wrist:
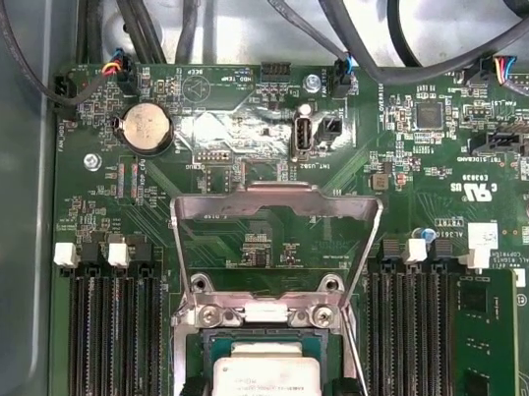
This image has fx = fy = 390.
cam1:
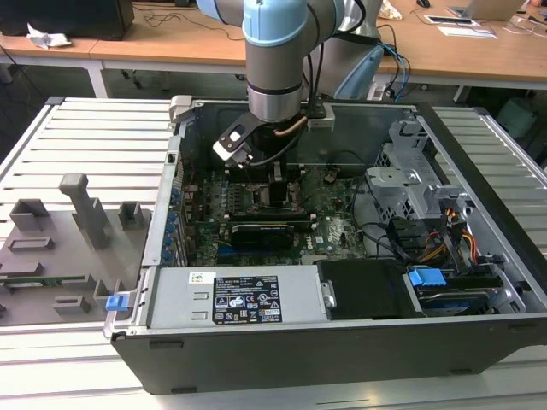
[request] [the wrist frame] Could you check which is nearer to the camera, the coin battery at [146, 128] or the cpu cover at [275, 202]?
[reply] cpu cover
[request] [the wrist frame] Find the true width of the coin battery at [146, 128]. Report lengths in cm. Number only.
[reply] 2.2
